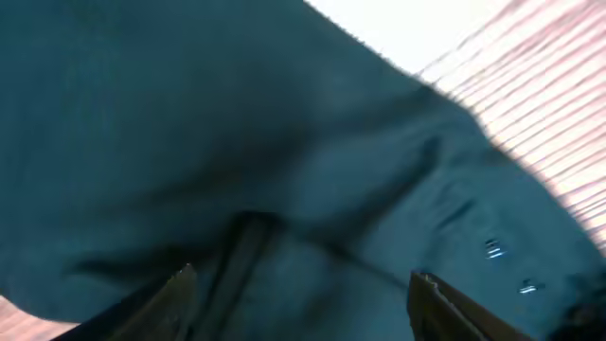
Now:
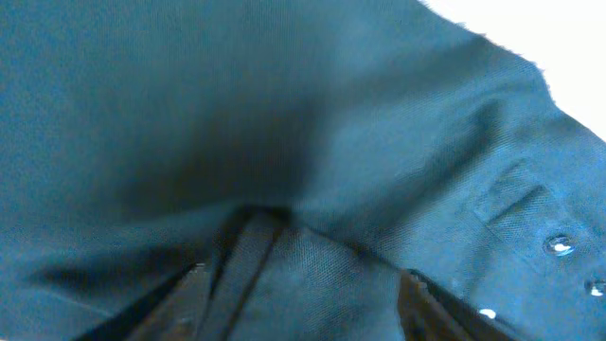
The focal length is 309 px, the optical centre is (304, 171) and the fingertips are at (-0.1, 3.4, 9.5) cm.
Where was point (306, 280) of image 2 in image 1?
[290, 273]
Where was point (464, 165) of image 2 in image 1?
[414, 183]
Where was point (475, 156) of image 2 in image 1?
[422, 177]
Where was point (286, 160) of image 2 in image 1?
[278, 177]
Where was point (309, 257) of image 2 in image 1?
[292, 254]
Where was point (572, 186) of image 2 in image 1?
[497, 200]
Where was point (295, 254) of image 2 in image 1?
[282, 252]
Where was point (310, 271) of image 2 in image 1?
[293, 265]
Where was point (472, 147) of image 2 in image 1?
[420, 170]
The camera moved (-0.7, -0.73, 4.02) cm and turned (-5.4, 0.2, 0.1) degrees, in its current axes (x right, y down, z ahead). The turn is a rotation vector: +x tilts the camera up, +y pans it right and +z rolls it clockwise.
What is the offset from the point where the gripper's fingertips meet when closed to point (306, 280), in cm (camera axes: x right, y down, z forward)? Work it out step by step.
In image 1: (290, 273)
Lens distortion: small
Corrected for the turn = (290, 273) rotated by (5.4, -0.2, -0.1) degrees = (289, 242)
Shift in y = 242 − 280 = -38 px
Pixels from centre = 242 − 171 = 71 px
Depth = (focal length × move down − pixels from centre × move ahead) / shift = (309 × (-0.73) − 71 × 4.02) / (-38) = (-225.57 − 285.42) / (-38) = -510.99 / (-38) = 13.4 cm
Right of the camera = (x − centre x) × depth / focal length = (306 − 304) × 13.4 / 309 = 0.1 cm
Down from the camera = (y − centre y) × depth / focal length = (280 − 171) × 13.4 / 309 = 4.7 cm
From the fingertips = (right, down, depth) − fingertips = (0.1, 4.7, 13.4) − (-0.1, 3.4, 9.5) = (0.2, 1.3, 3.9) cm
If I closed now, would that point be between the fingertips? no
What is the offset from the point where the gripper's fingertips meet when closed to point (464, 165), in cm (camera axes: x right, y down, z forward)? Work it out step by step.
In image 1: (414, 183)
Lens distortion: small
Corrected for the turn = (414, 183) rotated by (5.4, -0.2, -0.1) degrees = (413, 154)
Shift in x = 413 − 464 = -51 px
Pixels from centre = 413 − 304 = 109 px
Depth = (focal length × move right − pixels from centre × move ahead) / shift = (309 × (-0.7) − 109 × 4.02) / (-51) = (-216.3 − 438.18) / (-51) = -654.48 / (-51) = 12.8 cm
Right of the camera = (x − centre x) × depth / focal length = (464 − 304) × 12.8 / 309 = 6.6 cm
Down from the camera = (y − centre y) × depth / focal length = (165 − 171) × 12.8 / 309 = -0.2 cm
From the fingertips = (right, down, depth) − fingertips = (6.6, -0.2, 12.8) − (-0.1, 3.4, 9.5) = (6.7, -3.6, 3.3) cm
If I closed now, would that point be between the fingertips? no
